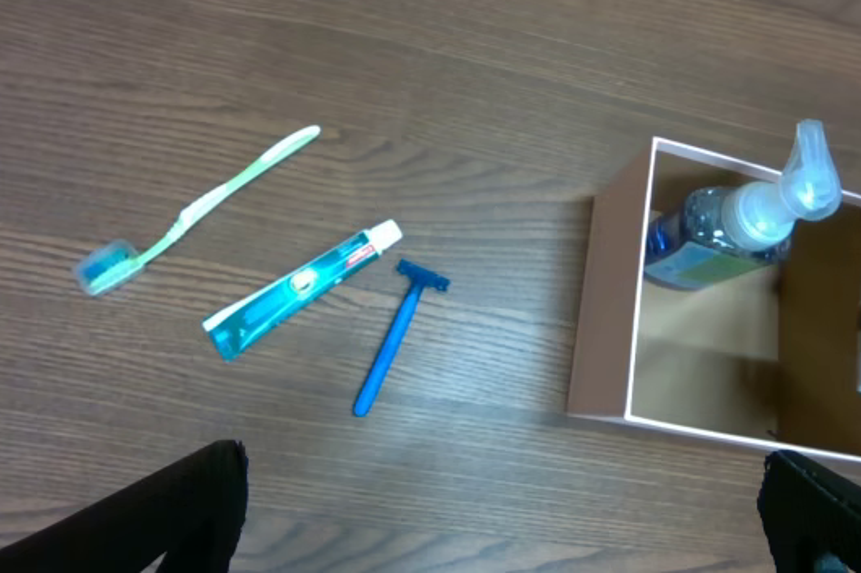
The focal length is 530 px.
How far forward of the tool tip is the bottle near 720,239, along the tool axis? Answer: 24.9 cm
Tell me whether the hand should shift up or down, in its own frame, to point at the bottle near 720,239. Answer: down
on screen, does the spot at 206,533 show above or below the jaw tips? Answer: below
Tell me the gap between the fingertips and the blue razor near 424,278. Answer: 30.2 cm
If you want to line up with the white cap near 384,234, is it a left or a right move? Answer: left
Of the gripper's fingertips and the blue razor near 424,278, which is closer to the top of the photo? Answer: the blue razor near 424,278
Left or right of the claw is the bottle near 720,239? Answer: right
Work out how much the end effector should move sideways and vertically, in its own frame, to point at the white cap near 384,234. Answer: left: 8.8 cm / down: 6.4 cm
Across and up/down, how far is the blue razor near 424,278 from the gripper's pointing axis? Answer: left: 6.0 cm / down: 9.6 cm
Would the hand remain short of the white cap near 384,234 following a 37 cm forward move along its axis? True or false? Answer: false
